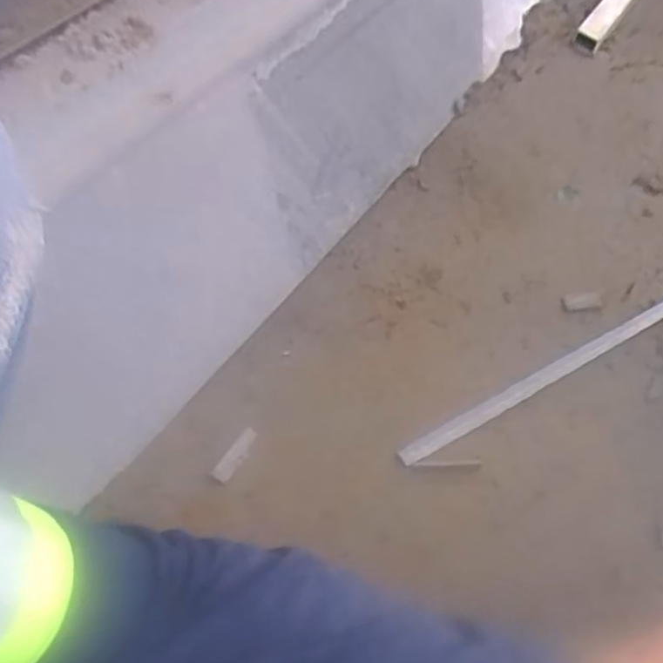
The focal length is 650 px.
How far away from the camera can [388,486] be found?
2.055 ft

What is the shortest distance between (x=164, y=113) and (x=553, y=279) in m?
0.482

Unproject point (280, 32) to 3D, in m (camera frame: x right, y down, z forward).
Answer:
(-0.056, -0.349, 0.867)

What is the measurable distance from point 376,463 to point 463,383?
15.4cm

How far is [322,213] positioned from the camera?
820 mm

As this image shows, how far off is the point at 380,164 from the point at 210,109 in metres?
0.243

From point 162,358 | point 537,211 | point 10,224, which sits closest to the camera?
point 10,224

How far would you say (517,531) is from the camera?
0.597 meters

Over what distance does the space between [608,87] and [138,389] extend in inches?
34.89

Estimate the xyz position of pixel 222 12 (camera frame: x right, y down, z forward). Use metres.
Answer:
(-0.120, -0.355, 0.836)

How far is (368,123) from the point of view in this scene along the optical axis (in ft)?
2.988

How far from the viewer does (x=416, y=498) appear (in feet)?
2.023

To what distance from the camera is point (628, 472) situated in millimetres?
644

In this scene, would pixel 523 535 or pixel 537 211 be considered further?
pixel 537 211

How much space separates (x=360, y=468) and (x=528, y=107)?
670mm

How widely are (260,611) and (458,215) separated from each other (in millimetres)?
719

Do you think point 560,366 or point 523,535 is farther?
point 560,366

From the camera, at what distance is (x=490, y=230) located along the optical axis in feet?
2.921

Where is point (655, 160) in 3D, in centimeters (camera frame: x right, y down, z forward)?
(46.8, -23.7, 96.0)

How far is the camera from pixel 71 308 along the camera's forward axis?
63.5 cm

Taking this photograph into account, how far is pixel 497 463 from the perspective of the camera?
25.48 inches

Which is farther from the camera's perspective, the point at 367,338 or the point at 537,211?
the point at 537,211

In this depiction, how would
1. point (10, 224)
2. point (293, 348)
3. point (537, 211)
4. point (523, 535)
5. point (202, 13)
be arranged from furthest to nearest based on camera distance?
point (537, 211) > point (202, 13) > point (293, 348) > point (523, 535) > point (10, 224)
